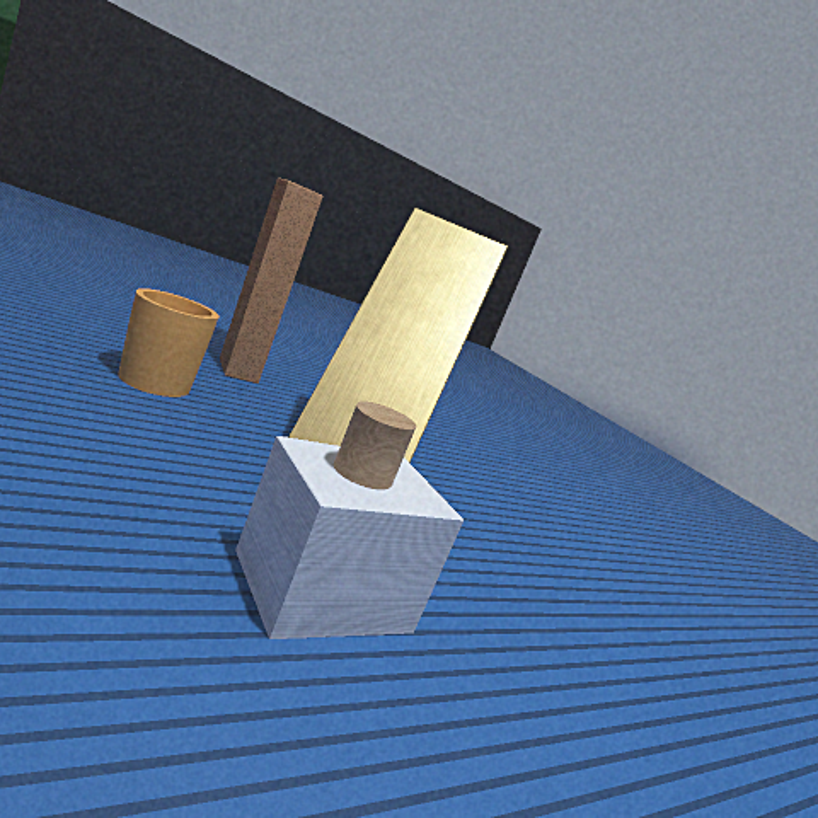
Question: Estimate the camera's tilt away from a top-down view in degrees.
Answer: Around 76°.

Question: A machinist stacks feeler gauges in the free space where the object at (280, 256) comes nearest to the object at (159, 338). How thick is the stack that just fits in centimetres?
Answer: Around 6 centimeters.

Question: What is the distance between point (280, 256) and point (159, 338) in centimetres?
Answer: Around 14 centimeters.

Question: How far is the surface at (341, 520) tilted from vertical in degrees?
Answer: Around 0°.

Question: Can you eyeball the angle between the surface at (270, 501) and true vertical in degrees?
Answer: Around 0°.

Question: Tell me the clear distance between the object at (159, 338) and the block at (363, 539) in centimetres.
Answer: Around 20 centimeters.

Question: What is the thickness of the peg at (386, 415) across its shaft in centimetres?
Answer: Around 3 centimeters.

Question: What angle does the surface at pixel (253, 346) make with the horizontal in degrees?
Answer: Around 90°.

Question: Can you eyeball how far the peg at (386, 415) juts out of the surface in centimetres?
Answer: Around 3 centimeters.

